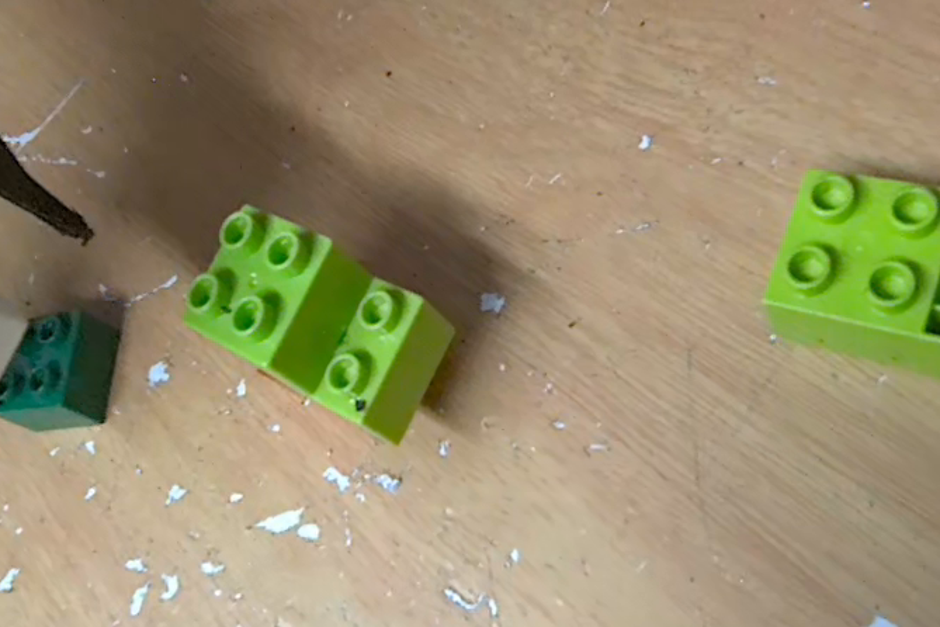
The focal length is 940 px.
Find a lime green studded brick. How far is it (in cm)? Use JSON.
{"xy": [401, 338], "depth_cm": 22.1}
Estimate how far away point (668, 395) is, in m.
0.226
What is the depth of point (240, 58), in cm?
34.8
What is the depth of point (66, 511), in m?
0.305
